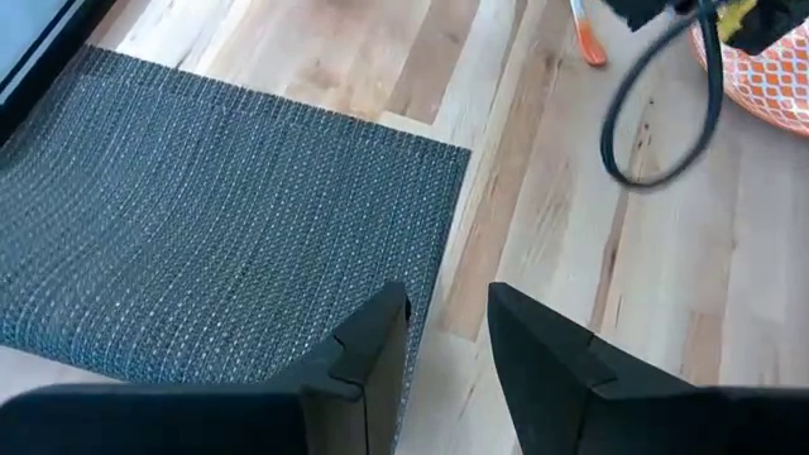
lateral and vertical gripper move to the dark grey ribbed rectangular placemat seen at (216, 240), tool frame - 6.0 in to the left, then 2.2 in down
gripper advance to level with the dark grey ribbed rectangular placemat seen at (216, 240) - 7.3 in
